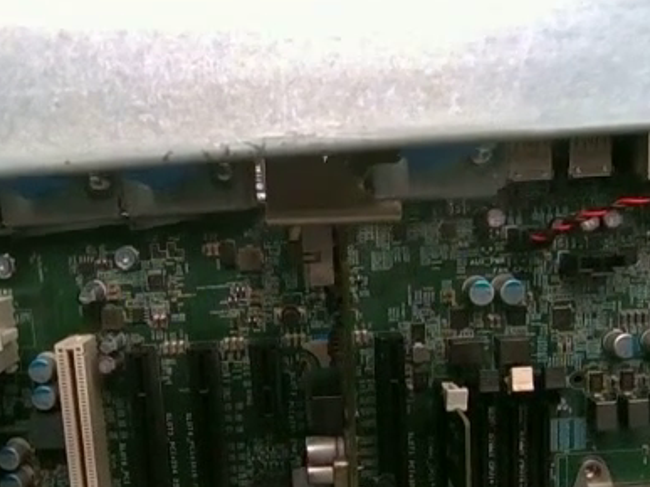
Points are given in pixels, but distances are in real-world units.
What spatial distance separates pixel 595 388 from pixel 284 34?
19.6 cm

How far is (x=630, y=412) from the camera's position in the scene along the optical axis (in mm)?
217

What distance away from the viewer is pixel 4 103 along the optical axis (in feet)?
0.212

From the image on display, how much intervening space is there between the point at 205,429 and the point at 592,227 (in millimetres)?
139

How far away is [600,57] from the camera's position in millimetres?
67

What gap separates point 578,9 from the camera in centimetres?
6.6

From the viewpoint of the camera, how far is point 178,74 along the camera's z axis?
6.5cm

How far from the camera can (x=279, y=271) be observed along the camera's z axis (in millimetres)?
217

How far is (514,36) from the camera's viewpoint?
0.217 ft

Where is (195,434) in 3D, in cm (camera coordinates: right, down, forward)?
(-4.4, 6.5, 21.8)

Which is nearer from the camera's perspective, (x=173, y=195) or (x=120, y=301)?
(x=173, y=195)

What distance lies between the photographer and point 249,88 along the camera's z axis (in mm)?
66

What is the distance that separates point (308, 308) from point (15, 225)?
12.3cm

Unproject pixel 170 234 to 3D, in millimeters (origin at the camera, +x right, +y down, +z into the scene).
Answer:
(-51, -3, 215)

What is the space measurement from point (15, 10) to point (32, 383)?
18.0 cm

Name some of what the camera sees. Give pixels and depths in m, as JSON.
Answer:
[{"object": "metal bracket", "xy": [331, 192], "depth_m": 0.105}, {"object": "green motherboard", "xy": [556, 318], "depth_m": 0.220}]

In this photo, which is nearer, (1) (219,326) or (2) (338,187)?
(2) (338,187)

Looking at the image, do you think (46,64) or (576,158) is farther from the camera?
(576,158)
